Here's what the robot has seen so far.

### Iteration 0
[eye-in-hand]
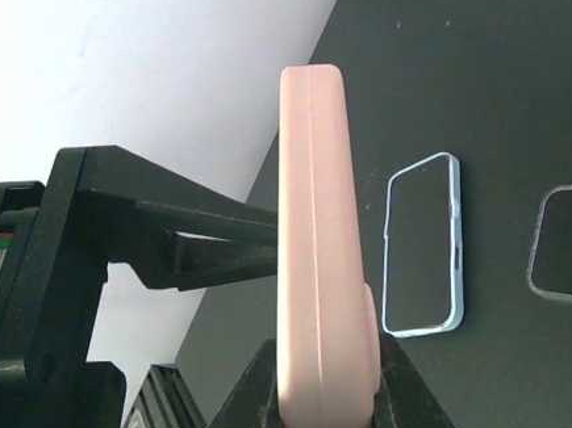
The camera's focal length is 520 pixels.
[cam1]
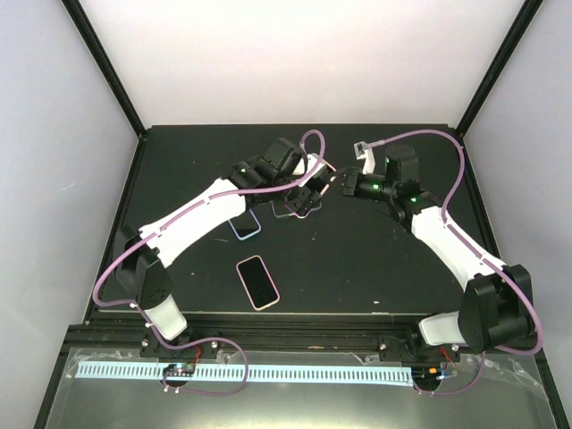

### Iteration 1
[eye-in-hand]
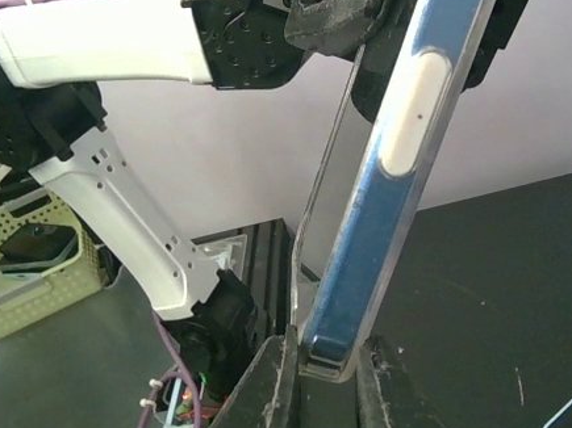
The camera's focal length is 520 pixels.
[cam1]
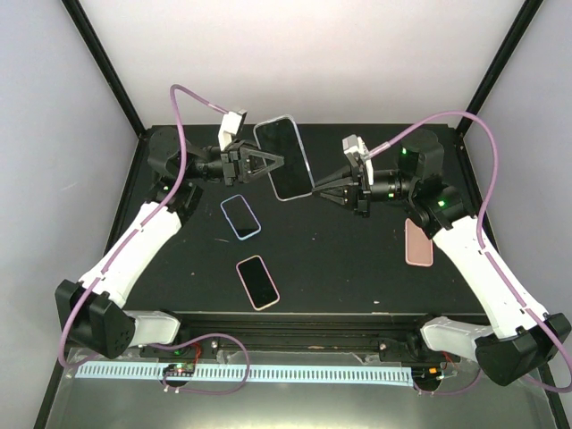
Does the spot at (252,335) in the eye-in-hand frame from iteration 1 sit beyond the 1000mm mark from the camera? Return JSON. {"answer": false}
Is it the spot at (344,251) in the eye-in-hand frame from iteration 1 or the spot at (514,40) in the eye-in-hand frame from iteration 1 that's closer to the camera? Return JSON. {"answer": "spot at (344,251) in the eye-in-hand frame from iteration 1"}
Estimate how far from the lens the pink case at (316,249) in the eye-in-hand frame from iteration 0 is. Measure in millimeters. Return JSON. {"answer_mm": 83}
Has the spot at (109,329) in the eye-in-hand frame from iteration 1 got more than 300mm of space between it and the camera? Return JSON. {"answer": true}
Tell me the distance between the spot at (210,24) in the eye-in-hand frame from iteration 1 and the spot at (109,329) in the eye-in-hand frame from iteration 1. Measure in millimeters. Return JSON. {"answer_mm": 603}
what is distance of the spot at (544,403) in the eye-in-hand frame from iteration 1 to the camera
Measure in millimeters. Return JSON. {"answer_mm": 482}
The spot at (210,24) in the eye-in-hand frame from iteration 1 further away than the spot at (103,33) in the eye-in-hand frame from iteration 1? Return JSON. {"answer": false}
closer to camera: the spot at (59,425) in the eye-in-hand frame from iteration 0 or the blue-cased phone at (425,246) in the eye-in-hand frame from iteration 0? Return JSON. {"answer": "spot at (59,425) in the eye-in-hand frame from iteration 0"}
